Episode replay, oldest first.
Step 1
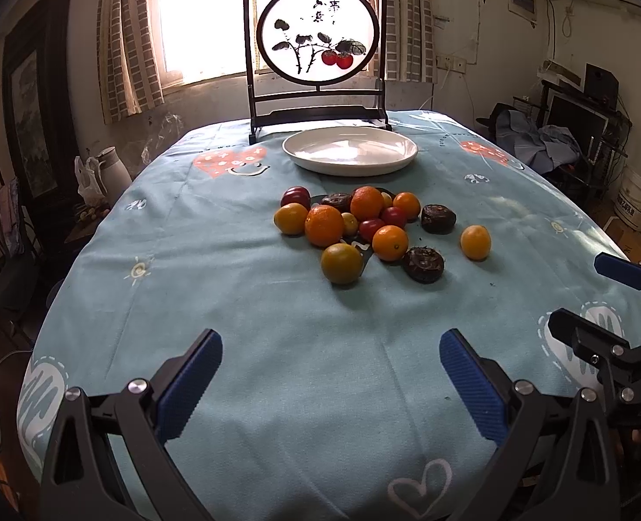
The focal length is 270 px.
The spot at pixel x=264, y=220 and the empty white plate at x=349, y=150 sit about 271 mm from each other.
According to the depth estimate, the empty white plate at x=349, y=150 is 507 mm from the camera.
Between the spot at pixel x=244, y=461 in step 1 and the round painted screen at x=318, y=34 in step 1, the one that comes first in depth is the spot at pixel x=244, y=461 in step 1.
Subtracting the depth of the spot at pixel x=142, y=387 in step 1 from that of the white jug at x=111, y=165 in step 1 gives 703 mm.
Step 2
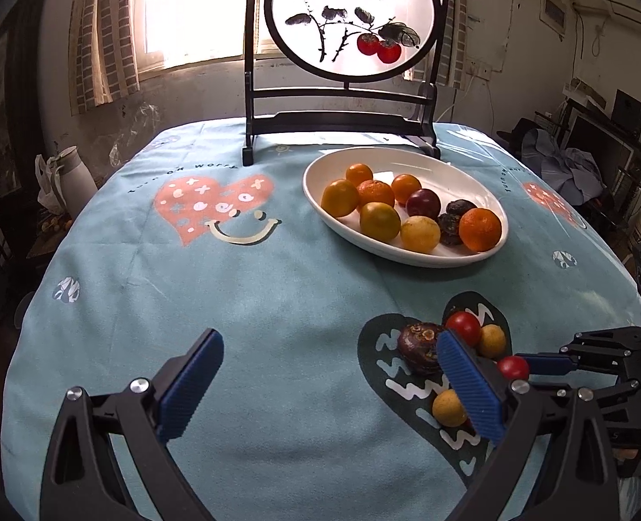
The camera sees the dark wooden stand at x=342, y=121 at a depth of 448 mm.
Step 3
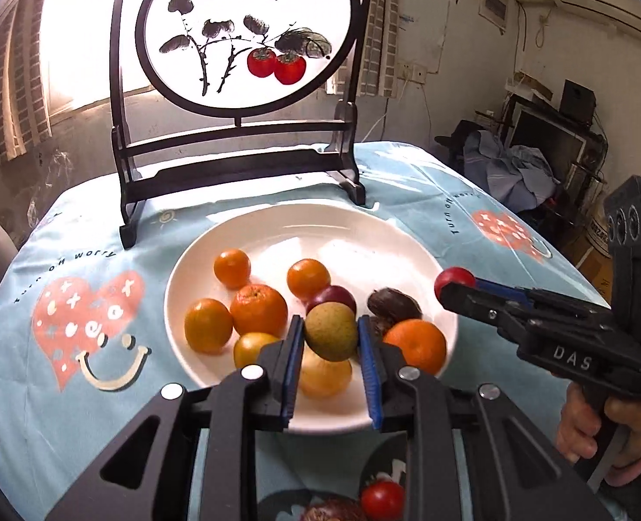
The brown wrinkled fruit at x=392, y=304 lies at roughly 206 mm from the camera.
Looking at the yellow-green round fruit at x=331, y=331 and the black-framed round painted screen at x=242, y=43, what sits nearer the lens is the yellow-green round fruit.
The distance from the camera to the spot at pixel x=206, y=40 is 233 mm.
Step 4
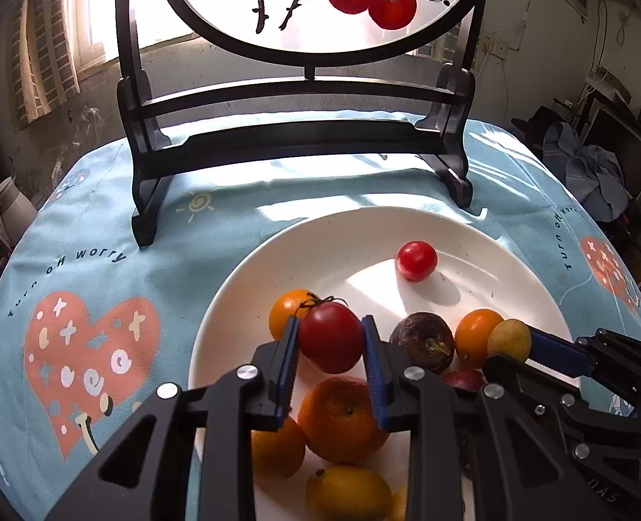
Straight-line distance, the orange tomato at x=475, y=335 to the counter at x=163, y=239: 255 mm.
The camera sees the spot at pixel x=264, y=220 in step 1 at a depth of 340 mm.
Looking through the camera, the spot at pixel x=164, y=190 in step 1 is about 406 mm away.
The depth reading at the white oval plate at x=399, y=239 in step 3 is 292 mm.
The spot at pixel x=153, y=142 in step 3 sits 281 mm from the camera.
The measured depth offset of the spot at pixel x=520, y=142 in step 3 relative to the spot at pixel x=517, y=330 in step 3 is 951 mm.
